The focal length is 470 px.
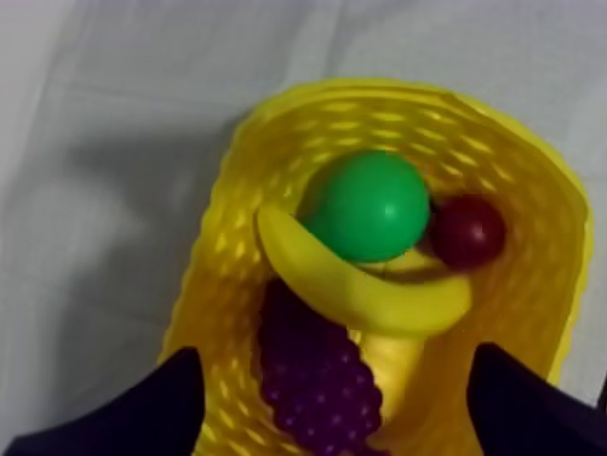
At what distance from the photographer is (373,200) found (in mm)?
266

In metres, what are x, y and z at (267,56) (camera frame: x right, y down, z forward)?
(-0.029, -0.135, 0.351)

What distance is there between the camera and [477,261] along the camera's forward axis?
28.4 centimetres

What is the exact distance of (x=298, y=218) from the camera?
0.977 ft

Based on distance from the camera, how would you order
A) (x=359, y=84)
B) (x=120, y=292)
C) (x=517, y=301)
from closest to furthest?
(x=359, y=84) < (x=517, y=301) < (x=120, y=292)

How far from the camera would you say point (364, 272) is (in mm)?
309

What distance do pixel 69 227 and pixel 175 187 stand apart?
102 mm

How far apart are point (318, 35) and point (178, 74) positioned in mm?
116

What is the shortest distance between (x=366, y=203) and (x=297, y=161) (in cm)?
4.8

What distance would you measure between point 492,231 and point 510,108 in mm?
111

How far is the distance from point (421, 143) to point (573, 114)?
15.0 centimetres

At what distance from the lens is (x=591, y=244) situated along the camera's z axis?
0.209m

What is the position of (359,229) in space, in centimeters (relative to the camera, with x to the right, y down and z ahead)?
(3.2, 0.1, 27.0)

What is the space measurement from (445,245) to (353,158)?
3.14 inches

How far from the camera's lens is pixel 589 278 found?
0.300 metres

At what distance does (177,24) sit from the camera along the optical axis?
0.364m

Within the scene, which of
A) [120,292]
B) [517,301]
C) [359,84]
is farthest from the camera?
[120,292]

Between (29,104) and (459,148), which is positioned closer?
(459,148)

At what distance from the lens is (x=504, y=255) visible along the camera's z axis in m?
0.283

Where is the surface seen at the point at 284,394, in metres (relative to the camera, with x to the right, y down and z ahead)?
(-0.012, 0.095, 0.256)

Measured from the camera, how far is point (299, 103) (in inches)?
9.23

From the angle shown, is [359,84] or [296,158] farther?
[296,158]
